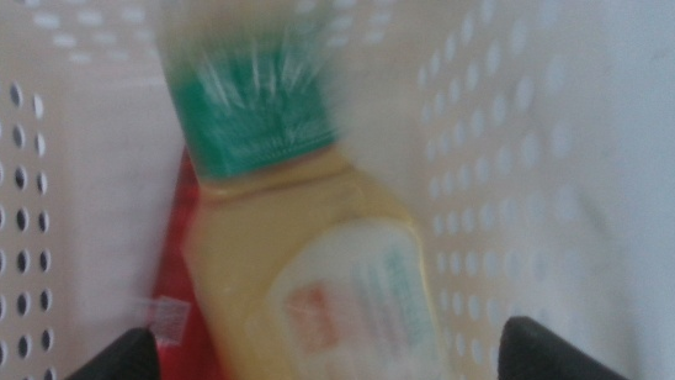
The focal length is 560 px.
### How far forward of the tool tip is the yellow tea bottle, along the tool axis? [centimeters]
about 9.5cm

### how much to nudge the hand left or right for the yellow tea bottle
[centimeters]
0.6cm left

